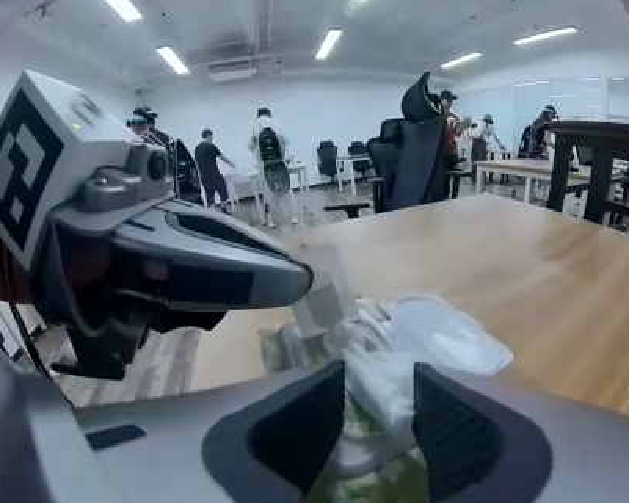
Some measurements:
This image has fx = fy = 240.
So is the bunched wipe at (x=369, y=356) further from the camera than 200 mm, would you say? no
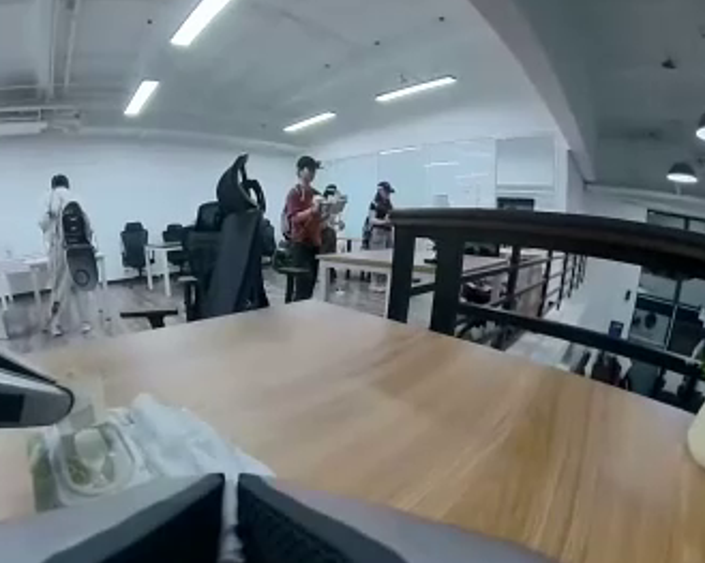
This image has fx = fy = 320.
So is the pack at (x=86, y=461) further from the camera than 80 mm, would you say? yes
